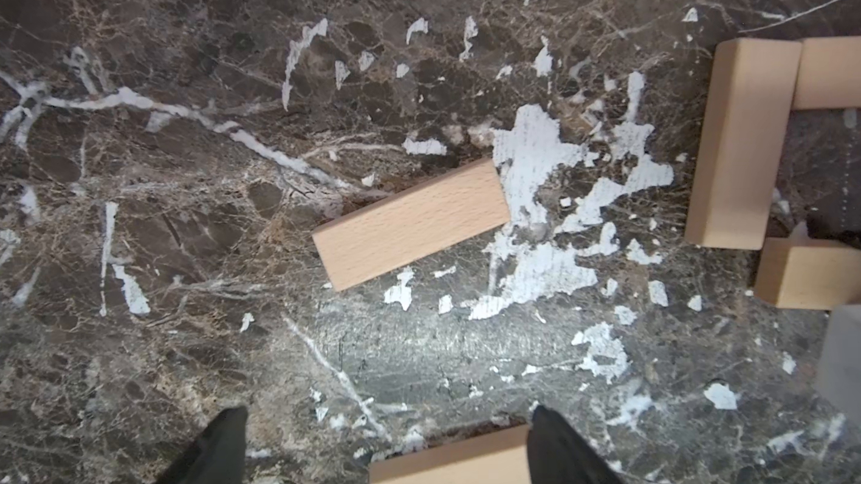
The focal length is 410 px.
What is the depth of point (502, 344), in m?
0.214
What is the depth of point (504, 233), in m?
0.205
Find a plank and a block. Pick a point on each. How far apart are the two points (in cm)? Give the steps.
Plank: at (755, 67), depth ≈ 18.2 cm
Block: at (456, 206), depth ≈ 18.8 cm
Offset across the image ≈ 14.5 cm
Depth offset = 18.8 − 18.2 = 0.6 cm
Straight-line distance = √(offset across the image² + depth offset²) = √(14.5² + 0.6²) = 14.5 cm
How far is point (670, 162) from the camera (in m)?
0.201
